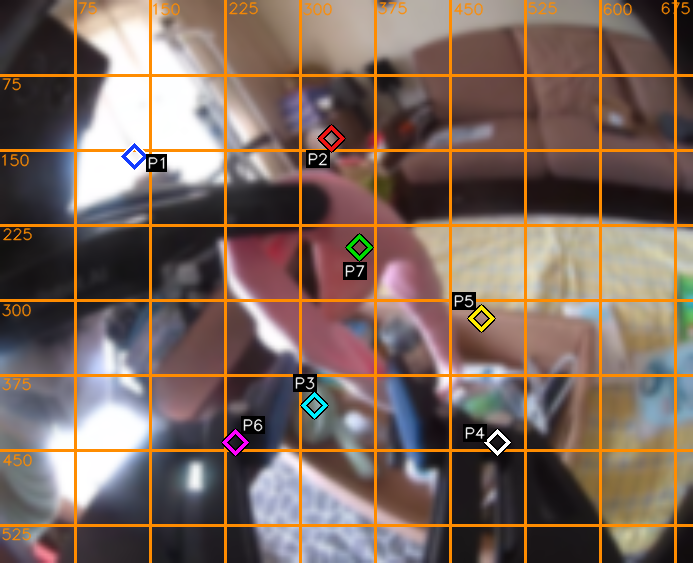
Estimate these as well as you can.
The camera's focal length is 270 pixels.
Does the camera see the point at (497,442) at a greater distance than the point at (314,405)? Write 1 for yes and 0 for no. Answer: 0
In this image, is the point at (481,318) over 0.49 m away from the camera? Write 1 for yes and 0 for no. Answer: 0
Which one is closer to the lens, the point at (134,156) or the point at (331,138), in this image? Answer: the point at (134,156)
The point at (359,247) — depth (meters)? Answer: approx. 0.102 m
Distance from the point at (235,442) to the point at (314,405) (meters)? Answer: approx. 0.271 m
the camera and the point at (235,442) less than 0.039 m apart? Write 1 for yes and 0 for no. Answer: 0
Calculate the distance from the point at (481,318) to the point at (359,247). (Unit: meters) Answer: approx. 0.221 m
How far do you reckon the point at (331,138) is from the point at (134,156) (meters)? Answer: approx. 1.180 m
